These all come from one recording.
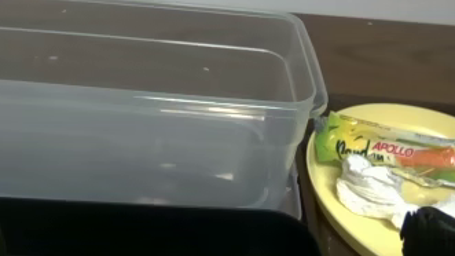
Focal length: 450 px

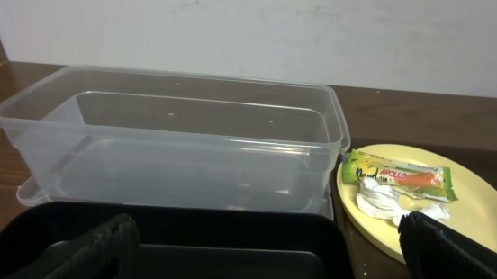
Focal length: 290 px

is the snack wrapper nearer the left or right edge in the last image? Right
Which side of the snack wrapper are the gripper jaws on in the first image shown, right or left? Left
